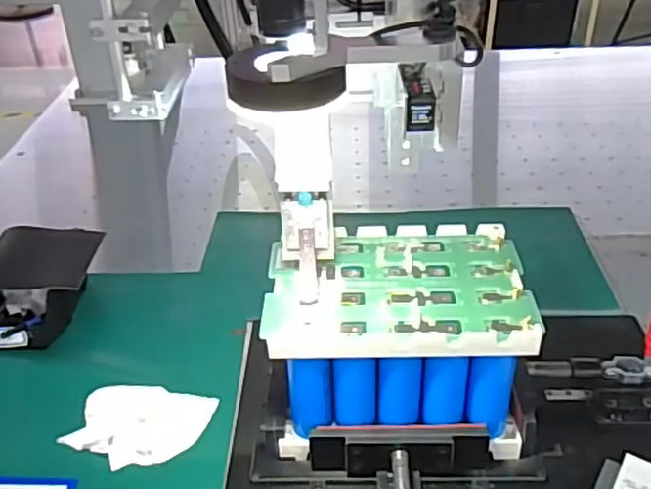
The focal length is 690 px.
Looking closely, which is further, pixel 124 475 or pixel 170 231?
pixel 170 231

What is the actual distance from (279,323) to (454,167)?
2.162 ft

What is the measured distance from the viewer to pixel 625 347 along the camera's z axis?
801mm

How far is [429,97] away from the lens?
46.1cm

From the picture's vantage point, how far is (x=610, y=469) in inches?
26.08

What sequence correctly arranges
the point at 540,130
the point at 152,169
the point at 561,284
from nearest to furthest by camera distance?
1. the point at 561,284
2. the point at 540,130
3. the point at 152,169

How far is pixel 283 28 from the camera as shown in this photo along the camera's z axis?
40.4 centimetres

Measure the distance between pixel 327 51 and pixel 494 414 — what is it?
0.402 meters

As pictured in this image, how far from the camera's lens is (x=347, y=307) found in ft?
2.087

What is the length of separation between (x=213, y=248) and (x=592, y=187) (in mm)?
619

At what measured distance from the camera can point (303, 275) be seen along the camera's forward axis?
64.8 cm

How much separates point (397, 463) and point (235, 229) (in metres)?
0.509

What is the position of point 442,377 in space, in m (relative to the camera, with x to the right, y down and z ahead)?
(0.108, 0.123, 0.636)

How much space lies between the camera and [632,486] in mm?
645

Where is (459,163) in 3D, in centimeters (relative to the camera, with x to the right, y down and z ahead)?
(23.3, -14.0, 119.3)

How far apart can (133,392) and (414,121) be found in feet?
1.517

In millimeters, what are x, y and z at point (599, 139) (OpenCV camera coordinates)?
(499, -191, 1254)

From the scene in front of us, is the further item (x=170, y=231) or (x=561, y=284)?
(x=170, y=231)

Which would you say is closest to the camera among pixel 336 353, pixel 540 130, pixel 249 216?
pixel 336 353

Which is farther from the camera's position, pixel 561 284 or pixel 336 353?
pixel 561 284

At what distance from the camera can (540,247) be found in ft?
3.257

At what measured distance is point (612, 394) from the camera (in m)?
0.721

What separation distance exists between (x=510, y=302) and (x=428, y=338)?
0.091 meters
